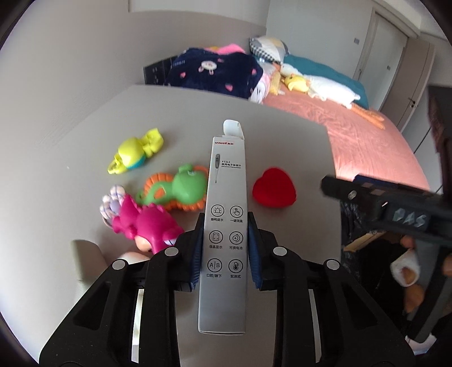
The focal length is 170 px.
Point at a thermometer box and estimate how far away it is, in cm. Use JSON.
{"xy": [222, 315], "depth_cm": 7.3}
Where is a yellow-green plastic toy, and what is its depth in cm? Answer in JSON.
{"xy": [134, 150], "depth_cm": 17.2}
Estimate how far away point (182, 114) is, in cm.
27.6
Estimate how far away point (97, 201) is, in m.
0.16
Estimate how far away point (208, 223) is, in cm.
10.0
